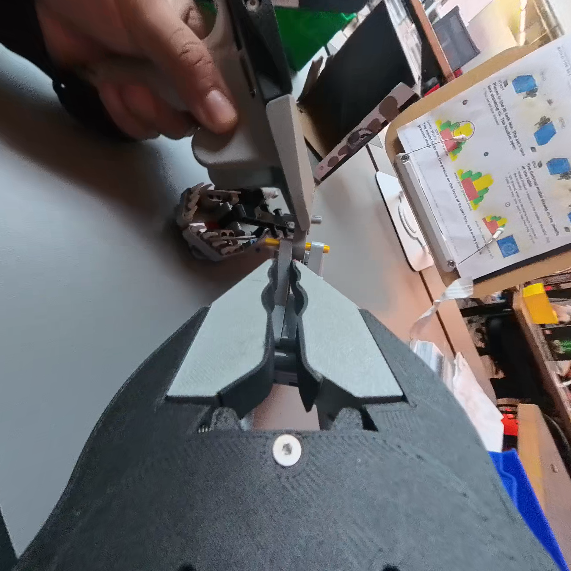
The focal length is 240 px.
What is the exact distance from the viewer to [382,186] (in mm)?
498

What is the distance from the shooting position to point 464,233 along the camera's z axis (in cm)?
39.6

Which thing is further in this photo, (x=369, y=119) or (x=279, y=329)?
(x=369, y=119)

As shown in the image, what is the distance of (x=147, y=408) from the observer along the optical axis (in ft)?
0.200

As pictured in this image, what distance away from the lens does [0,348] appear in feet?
0.358

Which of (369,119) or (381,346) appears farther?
(369,119)

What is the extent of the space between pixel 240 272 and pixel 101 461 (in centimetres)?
16.4

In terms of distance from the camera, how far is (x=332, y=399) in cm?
6.8

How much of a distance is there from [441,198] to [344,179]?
16.4 cm

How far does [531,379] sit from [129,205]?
2191 millimetres

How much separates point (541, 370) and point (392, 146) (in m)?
1.674

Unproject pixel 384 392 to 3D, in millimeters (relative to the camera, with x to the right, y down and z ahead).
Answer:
(27, 29, 65)

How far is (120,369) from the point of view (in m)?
0.135

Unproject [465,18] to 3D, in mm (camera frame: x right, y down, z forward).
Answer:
(2244, -3335, 2990)

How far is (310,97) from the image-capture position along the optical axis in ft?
1.245

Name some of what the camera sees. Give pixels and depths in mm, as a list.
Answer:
- grey sub-assembly (282, 284): 139 mm
- yellow axle (271, 242): 147 mm
- instruction sheet (494, 154): 375 mm

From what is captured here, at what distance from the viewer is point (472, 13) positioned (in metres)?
2.974

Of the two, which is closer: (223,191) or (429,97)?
(223,191)
